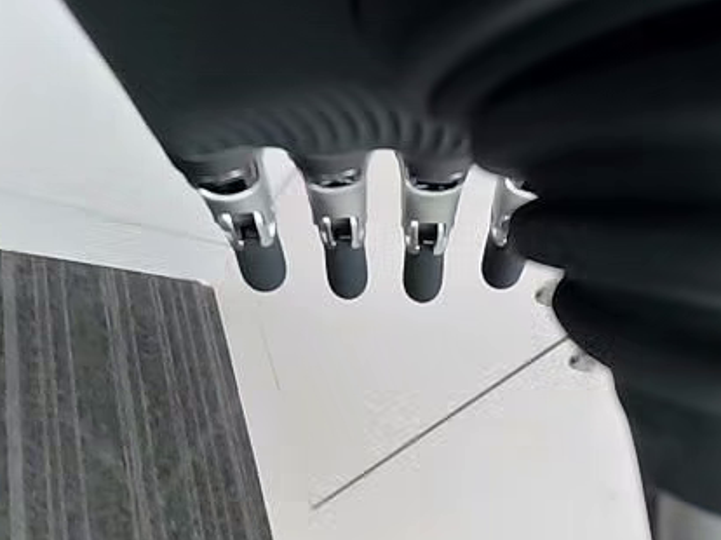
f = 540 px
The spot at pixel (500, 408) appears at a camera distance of 481 mm.
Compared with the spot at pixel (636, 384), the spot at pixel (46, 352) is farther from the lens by 600 mm.
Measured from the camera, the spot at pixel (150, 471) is 631 mm away.
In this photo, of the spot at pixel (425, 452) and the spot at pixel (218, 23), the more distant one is the spot at pixel (425, 452).
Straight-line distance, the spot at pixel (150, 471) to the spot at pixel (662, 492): 662 mm.
